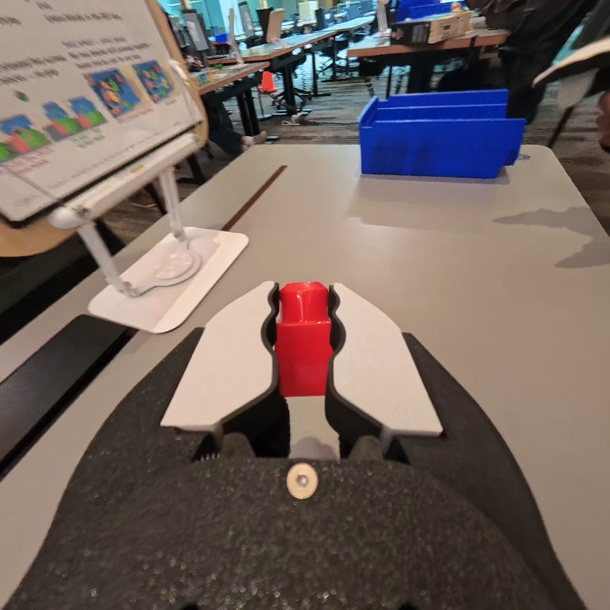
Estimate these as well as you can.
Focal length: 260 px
Q: For this image, determine the depth of the white stand located at (171,274).
A. 8.7 cm
B. 39.5 cm
C. 23.9 cm
D. 14.4 cm
A: B
Q: How far does the red one-stud block located at (303,343) lie from the point of view of this shot?
A. 21.8 cm
B. 13.6 cm
C. 34.9 cm
D. 55.9 cm
A: B
Q: the depth at the grey table located at (429,297)?
A. 32.6 cm
B. 7.9 cm
C. 16.0 cm
D. 3.9 cm
A: A
Q: How far is the blue bin located at (436,145) from me, looking through this camera?
A. 24.6 cm
B. 49.1 cm
C. 98.0 cm
A: B
Q: Which one is less deep in the scene, the spot at (193,290) or the spot at (467,377)?
A. the spot at (467,377)
B. the spot at (193,290)
A: A
